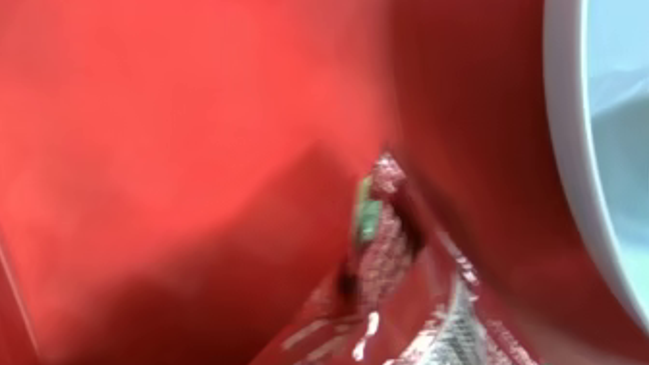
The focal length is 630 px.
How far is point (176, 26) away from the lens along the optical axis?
0.107m

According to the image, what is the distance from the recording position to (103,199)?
0.349 feet

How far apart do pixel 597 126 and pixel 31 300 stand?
0.355 feet

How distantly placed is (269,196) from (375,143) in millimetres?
22

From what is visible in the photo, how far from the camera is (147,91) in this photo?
10.7 centimetres

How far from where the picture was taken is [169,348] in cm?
11.3

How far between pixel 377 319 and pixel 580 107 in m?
0.048

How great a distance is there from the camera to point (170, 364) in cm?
11.4

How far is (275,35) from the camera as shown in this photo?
113 millimetres

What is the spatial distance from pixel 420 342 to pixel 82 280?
0.060 meters

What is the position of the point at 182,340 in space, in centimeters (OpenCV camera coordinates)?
(-2.7, 3.0, 11.4)

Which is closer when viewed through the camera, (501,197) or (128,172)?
(128,172)

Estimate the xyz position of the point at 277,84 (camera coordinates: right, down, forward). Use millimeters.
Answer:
(-9, -17, 114)

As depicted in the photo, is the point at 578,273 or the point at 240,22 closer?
the point at 240,22

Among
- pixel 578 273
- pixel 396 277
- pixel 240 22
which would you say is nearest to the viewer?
pixel 396 277

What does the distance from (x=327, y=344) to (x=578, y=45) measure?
59 mm

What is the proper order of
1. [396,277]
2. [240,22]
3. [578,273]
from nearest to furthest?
[396,277]
[240,22]
[578,273]

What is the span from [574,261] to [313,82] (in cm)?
6.6

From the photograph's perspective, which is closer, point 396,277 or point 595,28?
point 396,277

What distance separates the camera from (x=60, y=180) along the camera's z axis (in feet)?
0.340

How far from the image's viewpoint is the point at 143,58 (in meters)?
0.106

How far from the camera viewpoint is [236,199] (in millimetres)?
114

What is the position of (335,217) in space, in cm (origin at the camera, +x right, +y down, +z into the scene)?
(0.2, 0.7, 12.0)
